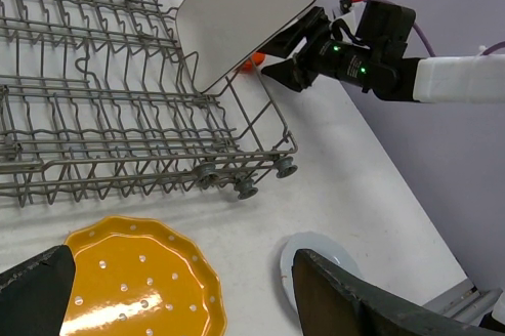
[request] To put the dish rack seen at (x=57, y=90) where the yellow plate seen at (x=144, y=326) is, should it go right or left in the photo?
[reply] right
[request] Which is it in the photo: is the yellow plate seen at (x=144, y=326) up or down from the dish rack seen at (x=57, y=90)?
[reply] down
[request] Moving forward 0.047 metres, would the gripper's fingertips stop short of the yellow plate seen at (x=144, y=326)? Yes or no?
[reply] yes
